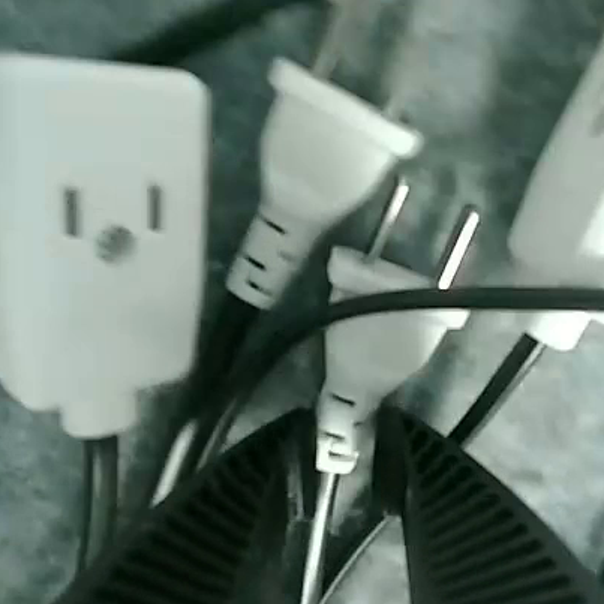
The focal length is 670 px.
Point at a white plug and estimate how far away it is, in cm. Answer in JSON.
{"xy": [84, 152], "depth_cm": 9.4}
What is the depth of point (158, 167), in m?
0.102
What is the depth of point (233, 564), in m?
0.089
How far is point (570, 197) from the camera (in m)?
0.101
